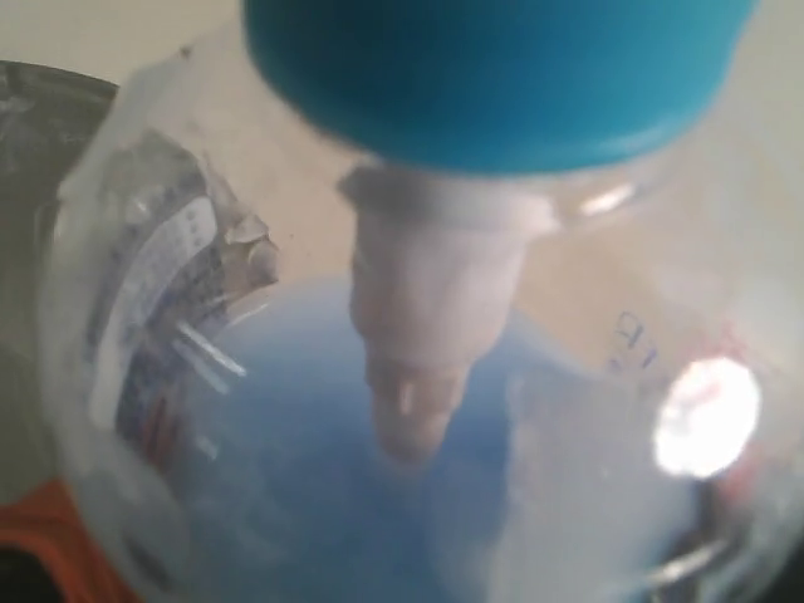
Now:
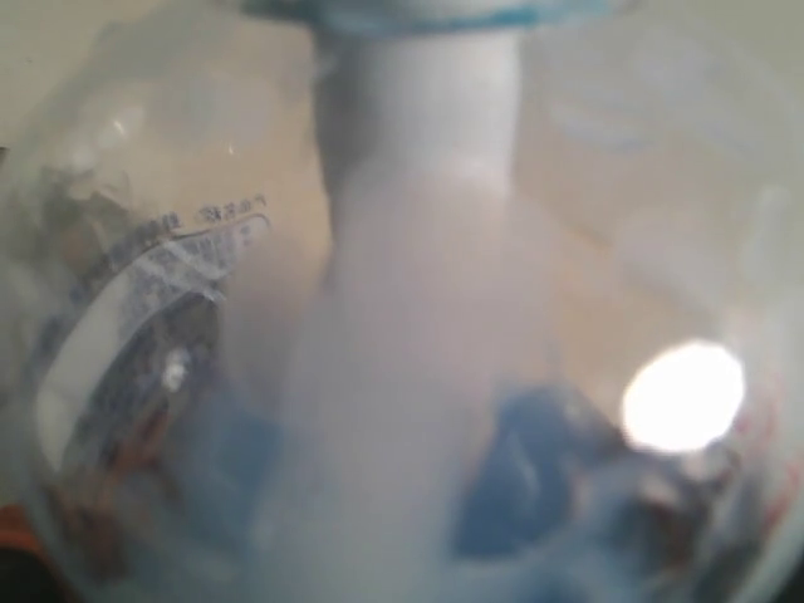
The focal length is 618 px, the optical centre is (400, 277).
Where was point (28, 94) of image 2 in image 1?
out of view
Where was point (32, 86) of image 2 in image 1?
out of view
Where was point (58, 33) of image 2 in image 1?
out of view
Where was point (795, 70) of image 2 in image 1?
out of view
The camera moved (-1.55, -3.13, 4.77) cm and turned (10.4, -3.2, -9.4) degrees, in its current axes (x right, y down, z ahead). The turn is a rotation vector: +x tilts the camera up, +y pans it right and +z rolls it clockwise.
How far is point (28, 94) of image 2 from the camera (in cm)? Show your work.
In image 1: out of view, so can't triangulate
Estimated depth ≈ 33.5 cm
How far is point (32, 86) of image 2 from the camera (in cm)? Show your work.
In image 1: out of view, so can't triangulate
Estimated depth ≈ 34.1 cm
